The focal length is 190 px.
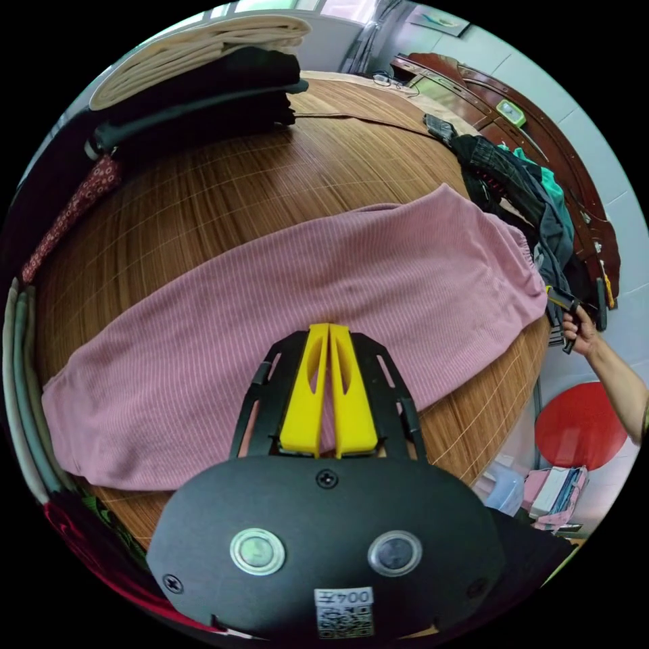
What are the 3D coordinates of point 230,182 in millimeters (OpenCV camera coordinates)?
(-159, -246, 232)

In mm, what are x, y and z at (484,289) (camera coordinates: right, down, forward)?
(298, -80, 284)

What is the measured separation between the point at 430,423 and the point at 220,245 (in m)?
0.38

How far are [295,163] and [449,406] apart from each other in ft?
1.61

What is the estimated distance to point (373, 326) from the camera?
0.706ft

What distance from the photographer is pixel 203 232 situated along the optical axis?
210 millimetres

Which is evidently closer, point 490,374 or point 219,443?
point 219,443

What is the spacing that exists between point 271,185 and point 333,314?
23.9 cm

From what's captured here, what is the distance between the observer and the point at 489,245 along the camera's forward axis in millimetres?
297

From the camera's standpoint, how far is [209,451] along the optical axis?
144 millimetres

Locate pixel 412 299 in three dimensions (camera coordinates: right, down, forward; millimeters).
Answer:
(111, -43, 233)

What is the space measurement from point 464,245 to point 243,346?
1.294ft

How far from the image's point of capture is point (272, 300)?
0.645 feet

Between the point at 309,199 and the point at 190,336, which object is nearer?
the point at 190,336

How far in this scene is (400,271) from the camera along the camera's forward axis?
23.5 cm

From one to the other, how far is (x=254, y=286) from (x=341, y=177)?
0.27 metres

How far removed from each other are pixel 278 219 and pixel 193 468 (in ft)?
1.06

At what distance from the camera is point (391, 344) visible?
0.708 feet

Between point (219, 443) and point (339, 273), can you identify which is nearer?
point (219, 443)

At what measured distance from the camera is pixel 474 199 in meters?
0.39

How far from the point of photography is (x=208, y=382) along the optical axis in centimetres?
16.3
